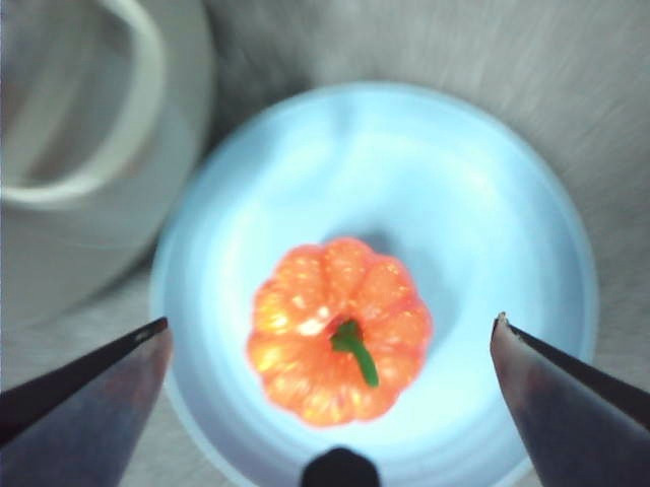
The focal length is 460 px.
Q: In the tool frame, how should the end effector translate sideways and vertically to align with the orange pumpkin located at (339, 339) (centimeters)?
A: Right by 0.3cm / down by 2.4cm
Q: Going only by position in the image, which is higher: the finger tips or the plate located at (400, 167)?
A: The plate located at (400, 167)
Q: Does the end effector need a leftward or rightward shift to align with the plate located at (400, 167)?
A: Right
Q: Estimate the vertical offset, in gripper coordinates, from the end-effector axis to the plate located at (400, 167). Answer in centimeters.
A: Up by 2.4cm
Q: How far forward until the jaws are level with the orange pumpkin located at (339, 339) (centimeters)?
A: 3.3cm
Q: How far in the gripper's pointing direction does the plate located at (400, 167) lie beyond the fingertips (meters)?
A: 0.115m
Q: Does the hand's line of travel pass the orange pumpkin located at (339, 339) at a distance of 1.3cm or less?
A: No
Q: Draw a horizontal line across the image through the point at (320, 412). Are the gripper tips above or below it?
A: Above
